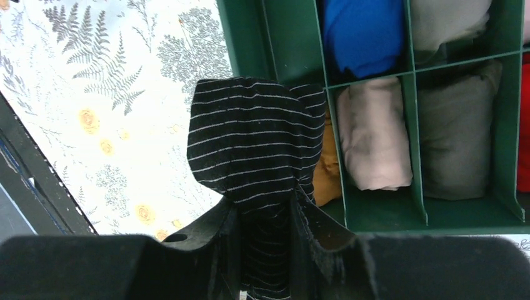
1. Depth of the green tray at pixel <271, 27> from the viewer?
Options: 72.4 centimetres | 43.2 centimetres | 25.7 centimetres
25.7 centimetres
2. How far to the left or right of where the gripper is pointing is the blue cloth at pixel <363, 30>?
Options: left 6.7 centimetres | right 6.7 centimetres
right 6.7 centimetres
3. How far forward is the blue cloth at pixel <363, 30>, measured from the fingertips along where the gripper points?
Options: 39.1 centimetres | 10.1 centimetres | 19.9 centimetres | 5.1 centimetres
10.1 centimetres
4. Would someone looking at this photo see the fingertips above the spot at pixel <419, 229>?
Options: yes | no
yes
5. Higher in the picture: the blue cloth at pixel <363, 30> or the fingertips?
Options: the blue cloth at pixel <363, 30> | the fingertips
the blue cloth at pixel <363, 30>
